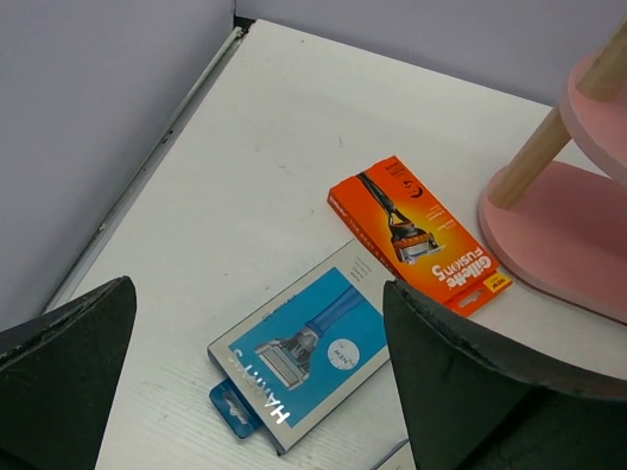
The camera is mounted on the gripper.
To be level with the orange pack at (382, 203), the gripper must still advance 28 cm.
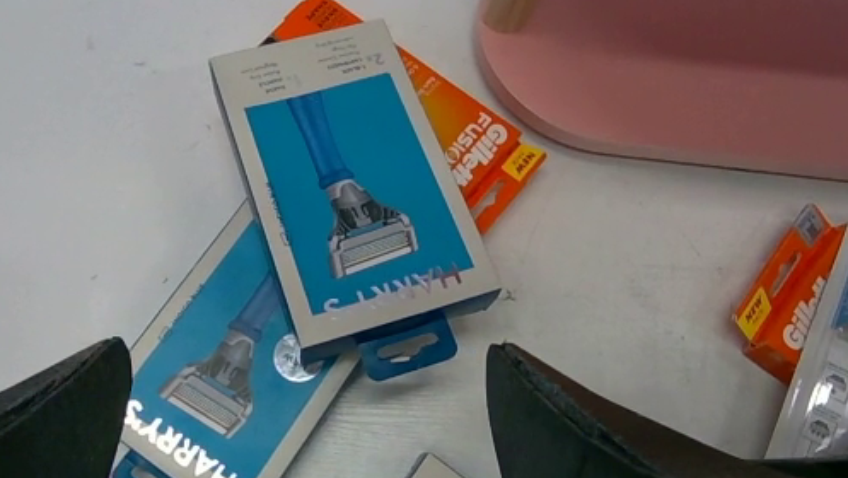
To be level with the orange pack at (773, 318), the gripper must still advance 15 cm.
